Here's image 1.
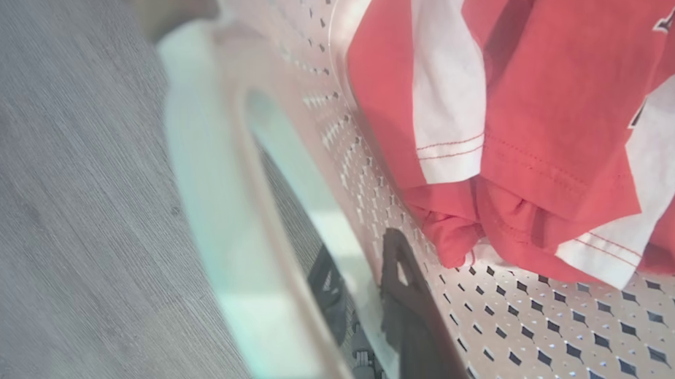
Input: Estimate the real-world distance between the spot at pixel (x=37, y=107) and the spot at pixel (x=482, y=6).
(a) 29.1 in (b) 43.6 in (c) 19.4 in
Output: (c)
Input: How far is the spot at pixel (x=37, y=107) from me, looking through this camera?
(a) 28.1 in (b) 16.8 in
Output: (b)
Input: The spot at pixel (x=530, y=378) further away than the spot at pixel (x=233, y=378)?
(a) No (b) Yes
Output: (a)
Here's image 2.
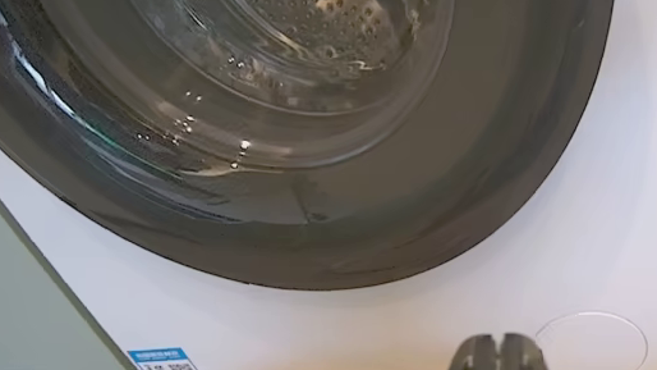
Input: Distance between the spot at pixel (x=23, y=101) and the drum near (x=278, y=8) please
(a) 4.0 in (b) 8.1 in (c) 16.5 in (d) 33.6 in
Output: (b)
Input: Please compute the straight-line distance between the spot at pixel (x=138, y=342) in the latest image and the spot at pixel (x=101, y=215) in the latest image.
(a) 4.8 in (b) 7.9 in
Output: (b)
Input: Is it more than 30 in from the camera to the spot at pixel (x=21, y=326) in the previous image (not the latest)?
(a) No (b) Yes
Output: (a)
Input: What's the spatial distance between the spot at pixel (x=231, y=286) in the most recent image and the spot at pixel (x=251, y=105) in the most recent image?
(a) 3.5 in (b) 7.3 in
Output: (b)
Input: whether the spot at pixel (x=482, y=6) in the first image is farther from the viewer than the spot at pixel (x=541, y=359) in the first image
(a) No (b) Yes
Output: (a)
